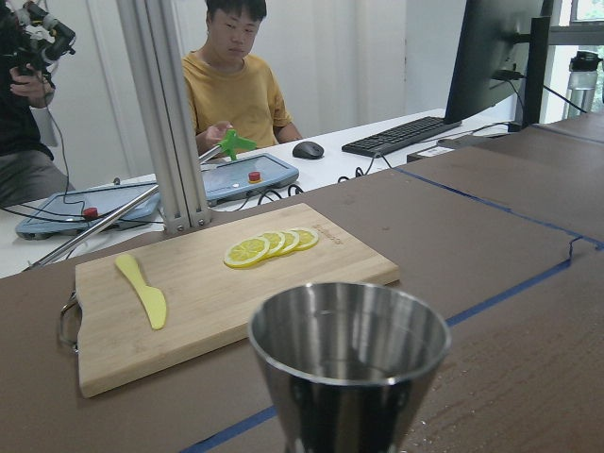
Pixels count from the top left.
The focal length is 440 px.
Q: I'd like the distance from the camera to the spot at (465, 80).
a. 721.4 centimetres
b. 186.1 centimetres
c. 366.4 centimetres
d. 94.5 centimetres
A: d.
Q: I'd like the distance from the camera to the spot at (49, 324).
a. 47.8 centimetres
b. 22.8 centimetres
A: a.
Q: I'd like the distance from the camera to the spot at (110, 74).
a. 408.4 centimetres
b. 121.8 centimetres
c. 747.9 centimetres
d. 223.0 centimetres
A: d.
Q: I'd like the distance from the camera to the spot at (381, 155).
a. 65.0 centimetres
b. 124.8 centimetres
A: b.
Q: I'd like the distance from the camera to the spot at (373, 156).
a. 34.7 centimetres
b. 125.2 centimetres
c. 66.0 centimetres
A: b.
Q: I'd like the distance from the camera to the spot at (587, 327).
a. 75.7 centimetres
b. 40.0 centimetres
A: b.
